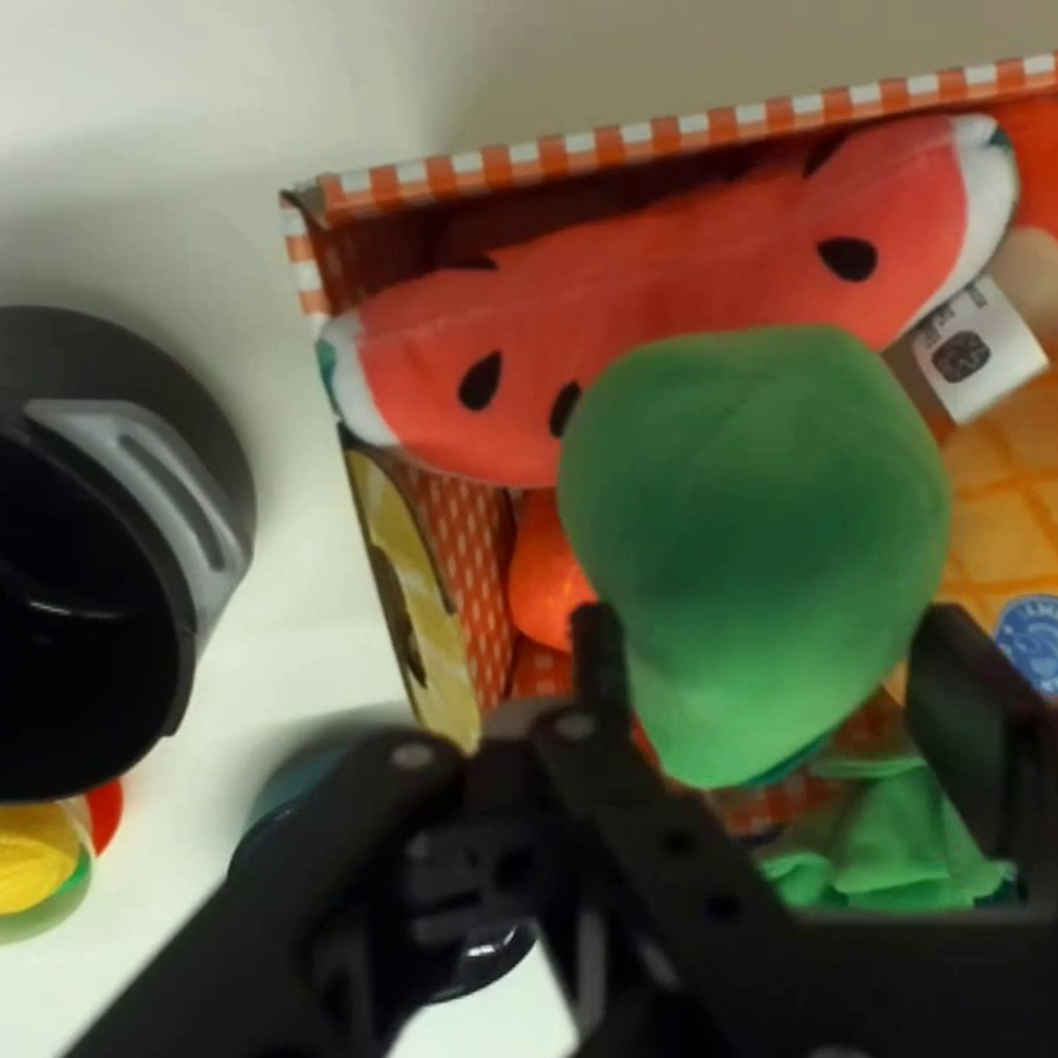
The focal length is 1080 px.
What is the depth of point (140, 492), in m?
0.238
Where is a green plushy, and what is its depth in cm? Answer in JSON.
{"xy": [753, 475], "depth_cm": 15.3}
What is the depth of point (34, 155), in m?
0.281
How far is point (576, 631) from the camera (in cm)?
15.7
